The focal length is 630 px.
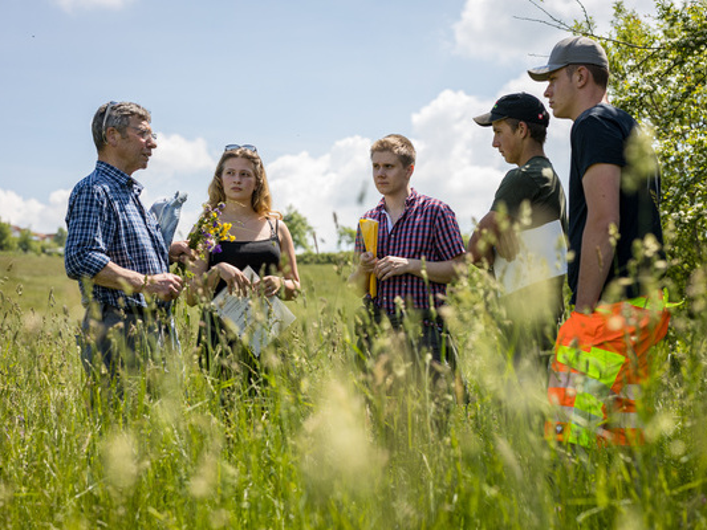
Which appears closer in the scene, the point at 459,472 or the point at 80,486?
the point at 459,472

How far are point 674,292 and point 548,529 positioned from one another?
1043 mm

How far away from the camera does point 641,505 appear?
4.78ft

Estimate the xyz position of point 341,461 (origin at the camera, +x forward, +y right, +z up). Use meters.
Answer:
(1.57, -0.03, -0.49)

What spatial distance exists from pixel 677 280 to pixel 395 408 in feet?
31.6

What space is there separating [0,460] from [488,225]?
2360 mm

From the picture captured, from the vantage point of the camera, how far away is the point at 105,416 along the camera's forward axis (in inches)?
109

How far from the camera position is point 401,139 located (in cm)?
408

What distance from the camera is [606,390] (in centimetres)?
199

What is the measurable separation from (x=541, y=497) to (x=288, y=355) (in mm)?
1142

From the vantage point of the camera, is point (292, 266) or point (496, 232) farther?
point (292, 266)

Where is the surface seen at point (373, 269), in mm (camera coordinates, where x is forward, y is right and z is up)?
(3772, 120, -28)

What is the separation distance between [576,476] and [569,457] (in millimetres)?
247

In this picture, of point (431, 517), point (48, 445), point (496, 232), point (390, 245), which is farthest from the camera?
point (390, 245)

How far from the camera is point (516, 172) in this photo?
3215 mm

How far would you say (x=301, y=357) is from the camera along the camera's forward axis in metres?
2.39

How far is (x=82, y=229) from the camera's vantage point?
129 inches

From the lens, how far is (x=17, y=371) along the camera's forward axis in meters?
3.98

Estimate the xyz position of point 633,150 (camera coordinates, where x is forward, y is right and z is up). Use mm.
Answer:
(1692, 760, 312)

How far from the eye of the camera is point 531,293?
6.25ft

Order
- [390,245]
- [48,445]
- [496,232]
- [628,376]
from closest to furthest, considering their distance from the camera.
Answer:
[628,376] → [48,445] → [496,232] → [390,245]

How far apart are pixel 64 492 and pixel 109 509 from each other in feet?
0.90

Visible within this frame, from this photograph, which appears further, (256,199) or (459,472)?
(256,199)
